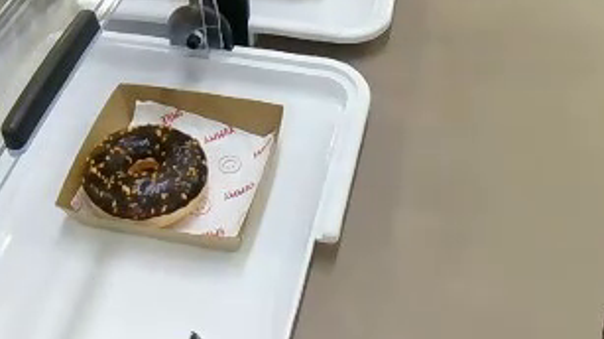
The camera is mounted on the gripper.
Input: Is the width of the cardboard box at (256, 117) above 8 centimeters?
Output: Yes
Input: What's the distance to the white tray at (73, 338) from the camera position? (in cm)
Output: 44.1 centimeters
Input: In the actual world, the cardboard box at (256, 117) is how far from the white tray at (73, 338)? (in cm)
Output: 22.3 centimeters
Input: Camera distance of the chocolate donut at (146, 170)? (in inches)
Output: 20.1 inches
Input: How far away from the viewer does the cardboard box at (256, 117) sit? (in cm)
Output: 56.3 centimeters
